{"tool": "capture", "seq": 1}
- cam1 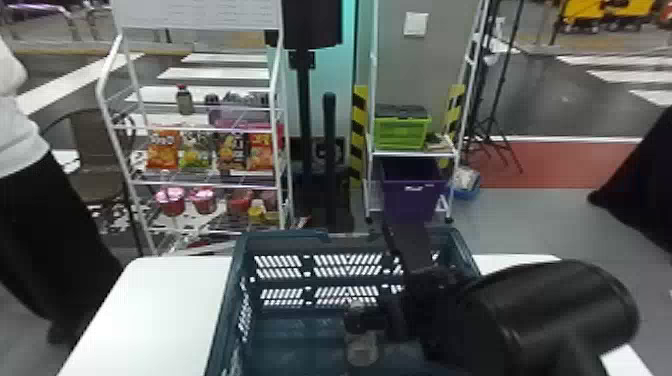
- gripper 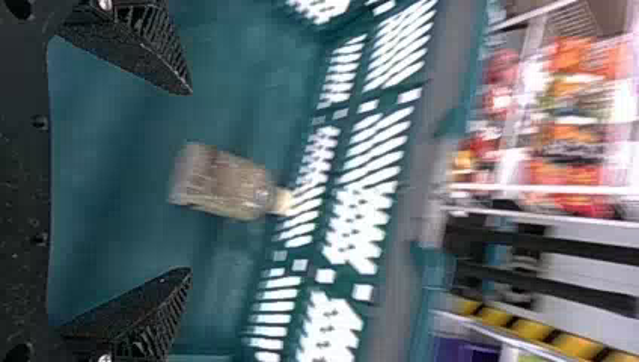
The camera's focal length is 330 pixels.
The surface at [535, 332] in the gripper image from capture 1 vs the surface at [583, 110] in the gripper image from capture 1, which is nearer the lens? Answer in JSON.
{"result": "surface at [583, 110] in the gripper image from capture 1"}
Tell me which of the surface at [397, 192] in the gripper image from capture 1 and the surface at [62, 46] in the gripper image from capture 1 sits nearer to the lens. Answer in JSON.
{"result": "surface at [397, 192] in the gripper image from capture 1"}
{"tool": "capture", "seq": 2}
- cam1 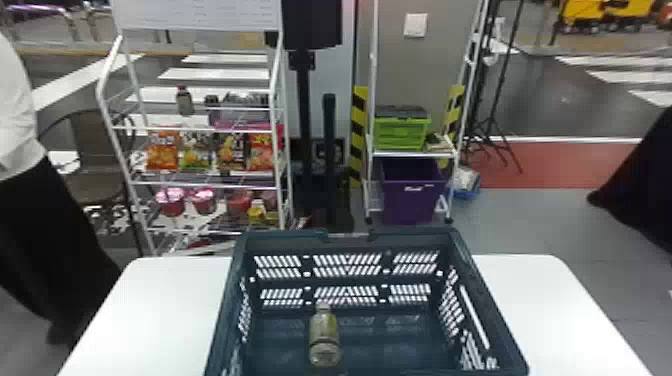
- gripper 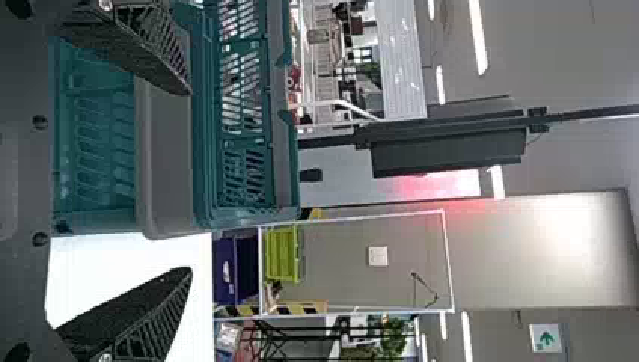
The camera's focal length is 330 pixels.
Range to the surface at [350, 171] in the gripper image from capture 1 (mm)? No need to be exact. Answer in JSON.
{"result_mm": 317}
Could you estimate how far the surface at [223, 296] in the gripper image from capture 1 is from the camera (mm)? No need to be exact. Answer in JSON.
{"result_mm": 382}
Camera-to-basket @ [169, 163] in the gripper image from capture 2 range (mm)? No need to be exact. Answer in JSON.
{"result_mm": 248}
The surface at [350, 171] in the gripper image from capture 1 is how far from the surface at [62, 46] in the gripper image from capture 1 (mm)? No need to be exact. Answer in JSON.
{"result_mm": 291}
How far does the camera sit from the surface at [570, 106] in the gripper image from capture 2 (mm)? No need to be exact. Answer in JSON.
{"result_mm": 2486}
